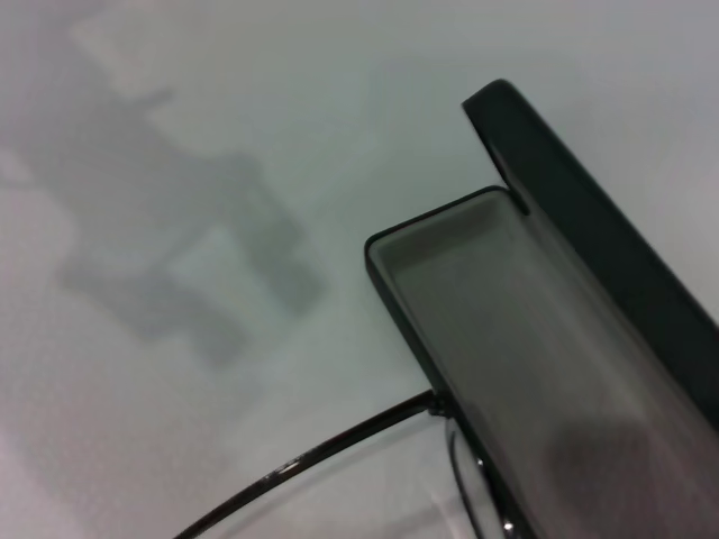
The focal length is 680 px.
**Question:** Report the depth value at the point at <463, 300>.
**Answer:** I'd estimate 25.5cm.

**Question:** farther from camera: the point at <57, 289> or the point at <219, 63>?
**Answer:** The point at <219, 63> is farther.

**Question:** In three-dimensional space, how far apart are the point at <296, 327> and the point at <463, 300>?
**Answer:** Around 6.4cm, point to point.

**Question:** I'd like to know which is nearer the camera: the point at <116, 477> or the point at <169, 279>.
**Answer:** The point at <116, 477>, by the look of it.

